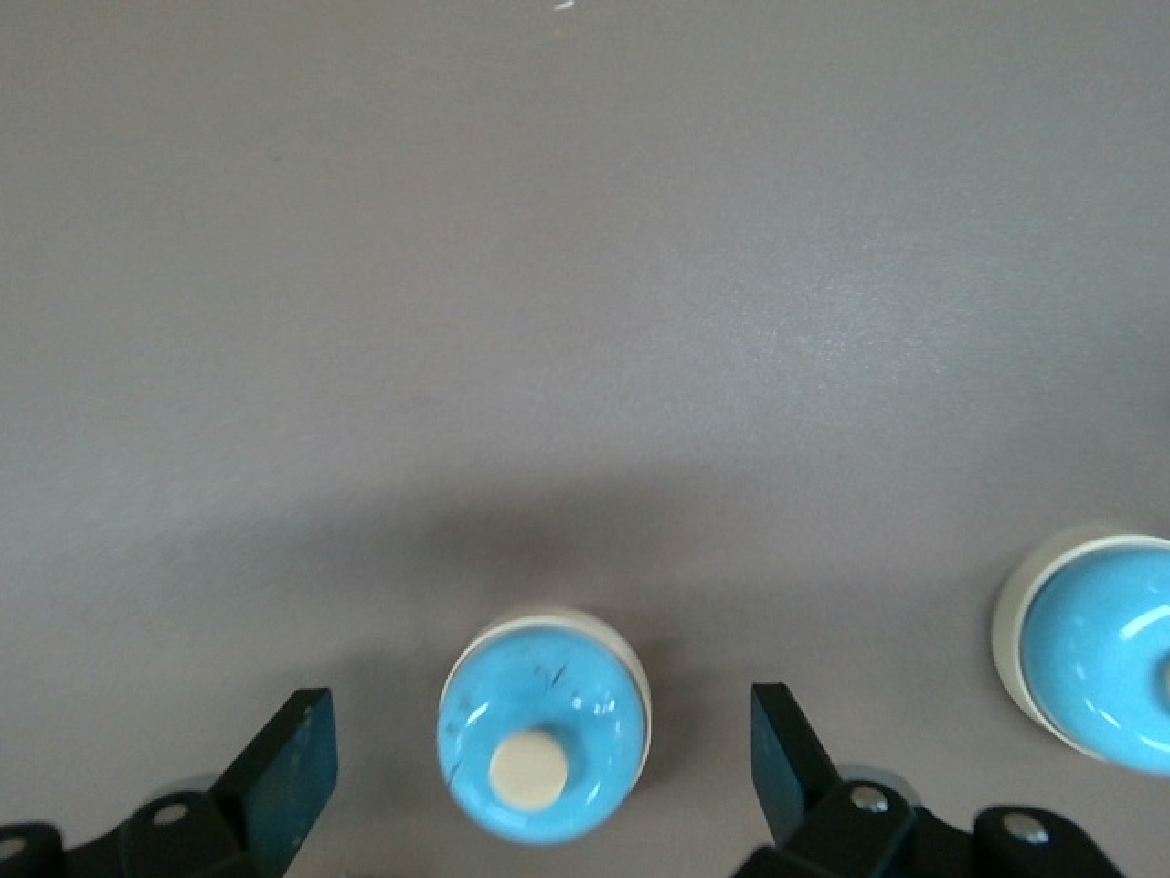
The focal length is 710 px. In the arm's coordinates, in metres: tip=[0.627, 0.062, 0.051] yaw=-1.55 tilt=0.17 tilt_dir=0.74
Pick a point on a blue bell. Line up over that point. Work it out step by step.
Blue bell: at (542, 728)
Going straight down, the gripper lands at: (556, 671)
Gap right in the image ≈ -0.003 m
Gap up in the image ≈ -0.013 m
Image right, in the arm's axes = (cos(yaw), sin(yaw)) = (cos(-1.55), sin(-1.55)) = (0.021, -1.000)
Image up, in the arm's axes = (-sin(yaw), cos(yaw)) = (1.000, 0.021)
Move = gap right × image right + gap up × image up = -0.003 × (0.021, -1.000) + (-0.013) × (1.000, 0.021) = (-0.013, 0.003) m
Target = tip + move = (0.627, 0.062) + (-0.013, 0.003) = (0.614, 0.065) m
Length of the move = √((-0.013)² + 0.003²) = 0.013 m
Lined up before the move (within 0.02 m)? 0.013 < 0.02, so yes
